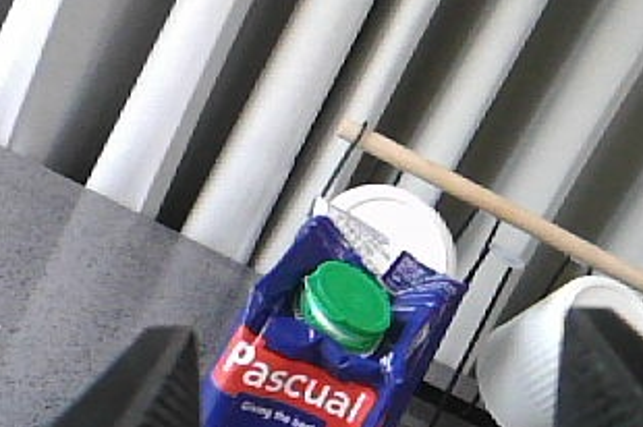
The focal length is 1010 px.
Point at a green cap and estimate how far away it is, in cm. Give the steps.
Pixel: (347, 305)
Edge pixels: (307, 276), (384, 329)
Size in pixels = √((384 − 307)² + (329 − 276)²) = 93 px
Actual size ≈ 3.0 cm
Depth = focal length × actual size ÷ size in pixels = 1010 × 3.0 ÷ 93 = 32.6 cm
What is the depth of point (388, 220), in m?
0.579
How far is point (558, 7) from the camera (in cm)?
79.1
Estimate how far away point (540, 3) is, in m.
0.765
